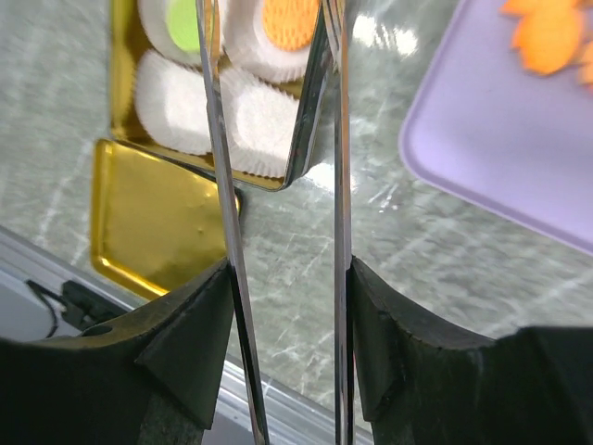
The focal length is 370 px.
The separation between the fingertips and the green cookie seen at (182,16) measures 26 centimetres.
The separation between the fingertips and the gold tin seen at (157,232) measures 30 centimetres.
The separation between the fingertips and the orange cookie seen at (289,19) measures 21 centimetres.
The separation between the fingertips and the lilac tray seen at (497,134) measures 21 centimetres.
